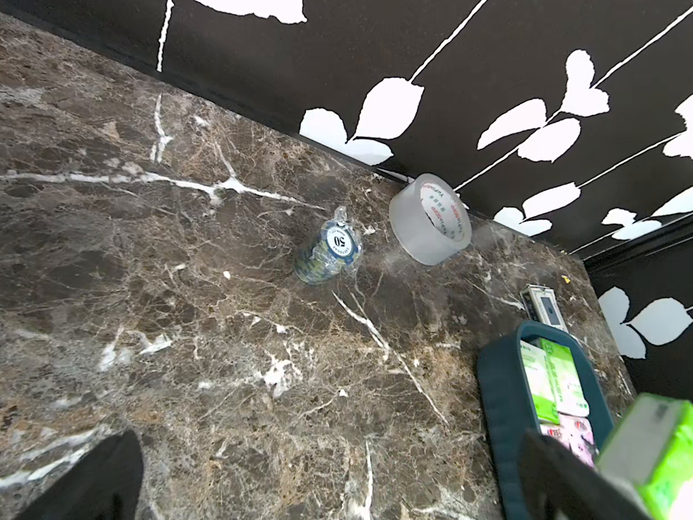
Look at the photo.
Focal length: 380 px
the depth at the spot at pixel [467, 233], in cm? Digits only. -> 47.4
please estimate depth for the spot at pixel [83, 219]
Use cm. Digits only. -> 25.5
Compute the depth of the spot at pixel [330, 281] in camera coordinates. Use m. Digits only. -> 0.369
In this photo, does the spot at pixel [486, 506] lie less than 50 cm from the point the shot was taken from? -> yes
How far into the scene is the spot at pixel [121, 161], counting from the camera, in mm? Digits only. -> 287
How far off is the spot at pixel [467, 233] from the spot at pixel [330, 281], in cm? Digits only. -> 20.3
